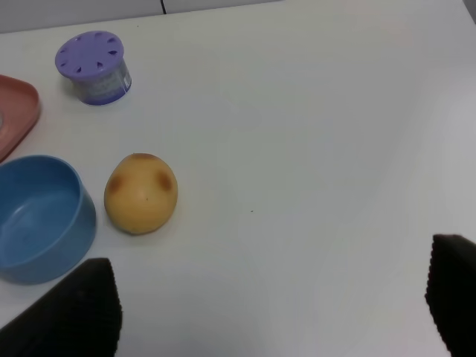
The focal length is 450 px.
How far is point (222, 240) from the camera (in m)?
0.42
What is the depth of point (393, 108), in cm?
49.6
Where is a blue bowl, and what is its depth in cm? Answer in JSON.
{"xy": [36, 219], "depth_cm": 44.6}
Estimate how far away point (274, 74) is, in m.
0.55
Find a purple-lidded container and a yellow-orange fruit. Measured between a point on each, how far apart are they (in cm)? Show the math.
Purple-lidded container: pixel (93, 66), depth ≈ 49.3 cm
Yellow-orange fruit: pixel (142, 193), depth ≈ 38.4 cm
Offset across the image ≈ 15.5 cm
Depth offset = 49.3 - 38.4 = 10.9 cm
Straight-line distance = sqrt(offset across the image^2 + depth offset^2) = sqrt(15.5^2 + 10.9^2) = 18.9 cm
